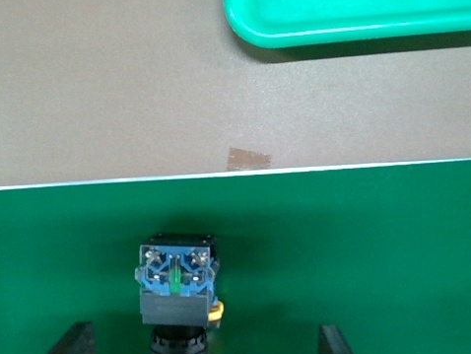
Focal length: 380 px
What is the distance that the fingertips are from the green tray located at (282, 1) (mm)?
The gap is 212 mm.
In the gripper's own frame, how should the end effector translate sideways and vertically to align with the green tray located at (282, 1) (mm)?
It's 43 mm to the right and 177 mm up.
